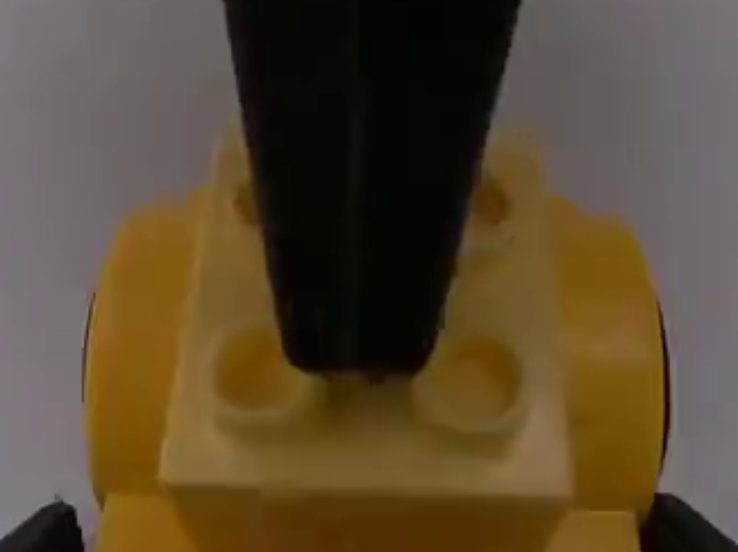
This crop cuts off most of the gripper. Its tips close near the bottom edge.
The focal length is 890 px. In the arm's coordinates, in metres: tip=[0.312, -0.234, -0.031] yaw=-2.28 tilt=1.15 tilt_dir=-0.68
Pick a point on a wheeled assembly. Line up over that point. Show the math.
Wheeled assembly: pixel (369, 460)
Going straight down, the gripper lands at: (360, 550)
Offset right in the image ≈ 0.003 m
Offset up in the image ≈ -0.005 m (measured in the arm's xy plane; from this camera angle, the point appears above the landing spot)
Image right, in the arm's axes = (cos(yaw), sin(yaw)) = (cos(-2.28), sin(-2.28)) = (-0.651, -0.759)
Image up, in the arm's axes = (-sin(yaw), cos(yaw)) = (0.759, -0.651)
Move = offset right · image right + offset up · image up = 0.003 · (-0.651, -0.759) + (-0.005) · (0.759, -0.651) = (-0.006, 0.001) m
Target = tip + move = (0.312, -0.234) + (-0.006, 0.001) = (0.306, -0.233) m
Length of the move = √((-0.006)² + 0.001²) = 0.006 m
Lined up already (within 0.02 m)? 0.006 < 0.02, so yes
